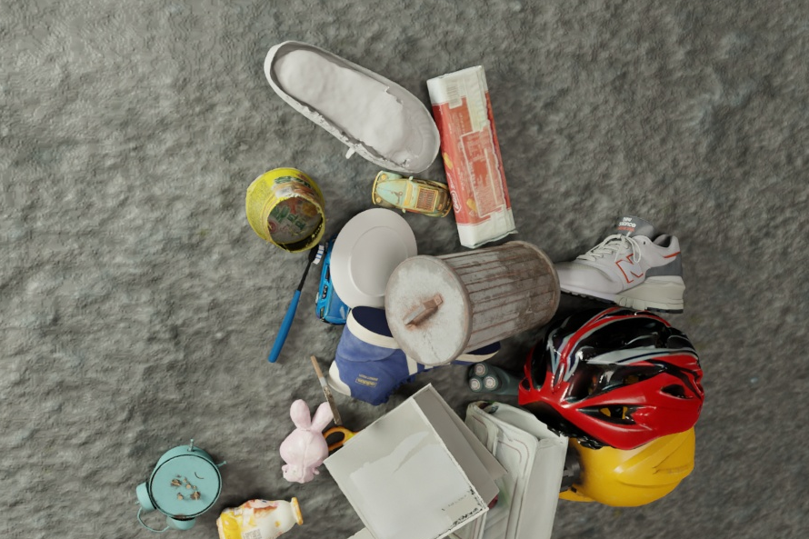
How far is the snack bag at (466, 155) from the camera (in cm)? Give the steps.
Edge pixels: (453, 72), (487, 243)
Physical size across the view ≈ 22.5 cm
Size in the image = √((487 − 453)² + (243 − 72)²) = 174 px
Focal length ≈ 830 px
Distance = focal length × physical size / size in the image = 830 × 22.5 / 174 = 107.3 cm
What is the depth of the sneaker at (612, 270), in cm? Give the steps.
Edge pixels: (554, 265), (681, 264)
Physical size across the view ≈ 17.5 cm
Size in the image = √((681 − 554)² + (265 − 264)²) = 127 px
Distance = focal length × physical size / size in the image = 830 × 17.5 / 127 = 114.4 cm
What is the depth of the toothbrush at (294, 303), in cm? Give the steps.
Edge pixels: (321, 244), (270, 362)
Physical size across the view ≈ 16.6 cm
Size in the image = √((321 − 270)² + (362 − 244)²) = 129 px
Distance = focal length × physical size / size in the image = 830 × 16.6 / 129 = 106.8 cm
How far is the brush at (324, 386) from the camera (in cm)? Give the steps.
Edge pixels: (313, 356), (340, 425)
Physical size across the view ≈ 9.3 cm
Size in the image = √((340 − 313)² + (425 − 356)²) = 74 px
Distance = focal length × physical size / size in the image = 830 × 9.3 / 74 = 104.3 cm
